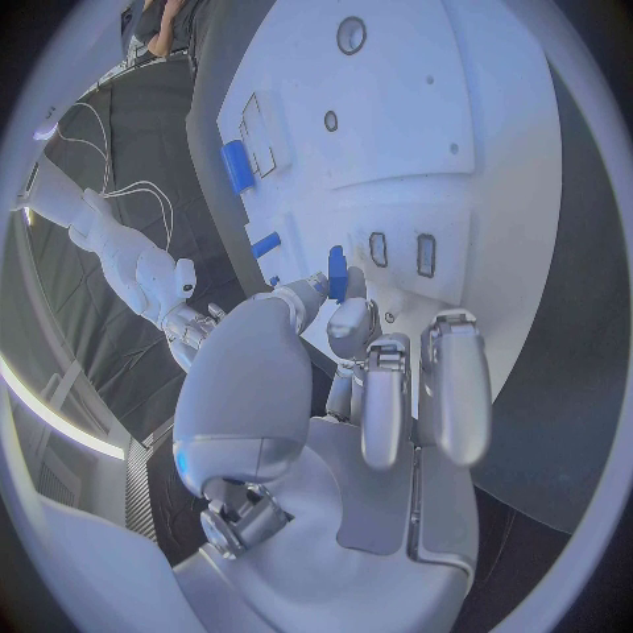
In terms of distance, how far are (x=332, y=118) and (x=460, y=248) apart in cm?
11.3

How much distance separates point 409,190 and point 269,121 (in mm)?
139

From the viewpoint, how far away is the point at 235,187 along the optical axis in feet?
0.694

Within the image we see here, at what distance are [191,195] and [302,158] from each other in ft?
3.131

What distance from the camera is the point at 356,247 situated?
0.487 feet

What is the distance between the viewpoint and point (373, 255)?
13.8 centimetres

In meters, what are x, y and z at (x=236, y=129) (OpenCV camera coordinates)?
(-0.122, -0.220, 0.192)

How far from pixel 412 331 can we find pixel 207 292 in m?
1.006

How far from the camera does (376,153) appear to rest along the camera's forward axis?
0.094 meters

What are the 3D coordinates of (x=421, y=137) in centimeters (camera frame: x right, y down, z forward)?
(5.6, -7.9, 7.1)

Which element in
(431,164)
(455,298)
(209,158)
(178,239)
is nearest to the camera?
(431,164)

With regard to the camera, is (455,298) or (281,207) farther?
(281,207)

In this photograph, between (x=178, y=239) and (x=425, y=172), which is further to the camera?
(x=178, y=239)

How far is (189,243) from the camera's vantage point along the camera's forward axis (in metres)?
0.764

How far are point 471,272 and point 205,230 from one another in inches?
42.01

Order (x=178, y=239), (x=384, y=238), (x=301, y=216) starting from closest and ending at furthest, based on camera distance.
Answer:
(x=384, y=238) < (x=301, y=216) < (x=178, y=239)

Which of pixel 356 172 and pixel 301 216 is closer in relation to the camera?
pixel 356 172

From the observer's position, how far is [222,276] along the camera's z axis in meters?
0.908

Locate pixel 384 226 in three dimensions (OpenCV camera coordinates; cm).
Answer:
(4.7, -5.3, 11.9)

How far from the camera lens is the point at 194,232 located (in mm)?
772

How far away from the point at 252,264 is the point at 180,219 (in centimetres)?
69.7

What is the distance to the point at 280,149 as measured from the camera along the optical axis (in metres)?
0.145

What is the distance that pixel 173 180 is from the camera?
0.639 m
